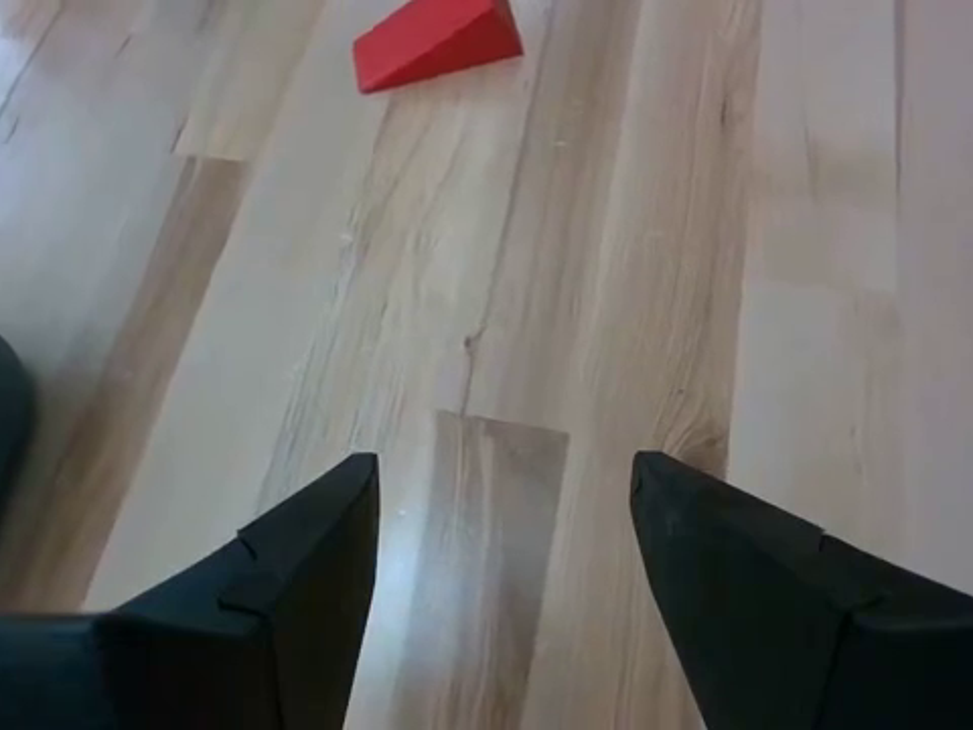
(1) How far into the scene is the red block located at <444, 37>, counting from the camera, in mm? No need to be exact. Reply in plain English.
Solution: Roughly 242 mm from the viewpoint.
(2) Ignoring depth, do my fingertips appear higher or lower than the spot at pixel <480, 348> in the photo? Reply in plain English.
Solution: In the photo, the fingertips appear lower than the spot at pixel <480, 348>.
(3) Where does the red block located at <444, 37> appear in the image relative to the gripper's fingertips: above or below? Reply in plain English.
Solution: In the image, the red block located at <444, 37> is above the gripper's fingertips.
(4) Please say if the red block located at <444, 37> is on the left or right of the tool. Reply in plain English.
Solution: Left, no doubt.
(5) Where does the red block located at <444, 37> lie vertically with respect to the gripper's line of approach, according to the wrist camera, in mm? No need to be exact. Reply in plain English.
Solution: Target offset 89 mm up.
